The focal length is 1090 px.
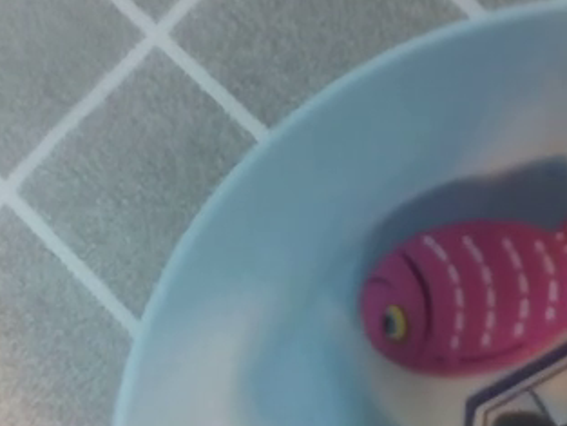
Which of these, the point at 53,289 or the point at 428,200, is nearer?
the point at 428,200

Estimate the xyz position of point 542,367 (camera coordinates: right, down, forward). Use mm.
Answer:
(40, 24, 172)

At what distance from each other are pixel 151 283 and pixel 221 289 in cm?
4.3

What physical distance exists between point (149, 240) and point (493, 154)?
2.54 inches

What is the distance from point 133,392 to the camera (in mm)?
145

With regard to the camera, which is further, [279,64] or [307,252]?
[279,64]

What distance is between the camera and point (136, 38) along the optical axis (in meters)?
0.204

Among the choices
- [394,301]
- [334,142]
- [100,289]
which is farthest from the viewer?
[100,289]

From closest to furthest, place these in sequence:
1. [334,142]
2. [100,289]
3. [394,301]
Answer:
1. [334,142]
2. [394,301]
3. [100,289]

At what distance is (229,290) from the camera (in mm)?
157

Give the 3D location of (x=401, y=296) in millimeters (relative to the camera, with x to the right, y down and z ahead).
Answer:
(19, 13, 172)

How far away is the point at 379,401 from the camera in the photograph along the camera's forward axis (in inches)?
6.88

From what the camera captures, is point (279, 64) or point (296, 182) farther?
point (279, 64)

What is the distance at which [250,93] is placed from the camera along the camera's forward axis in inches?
7.79

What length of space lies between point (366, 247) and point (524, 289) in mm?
25

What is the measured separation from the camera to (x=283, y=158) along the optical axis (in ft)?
0.486

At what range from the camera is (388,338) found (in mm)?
173

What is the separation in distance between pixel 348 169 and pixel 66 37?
0.074 meters

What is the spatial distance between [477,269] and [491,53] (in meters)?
0.037

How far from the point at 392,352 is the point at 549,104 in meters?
0.045

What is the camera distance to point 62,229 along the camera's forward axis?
200 millimetres

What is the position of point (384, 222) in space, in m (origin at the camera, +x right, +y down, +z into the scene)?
(0.016, 0.001, 0.174)

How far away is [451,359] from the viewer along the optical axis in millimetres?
171
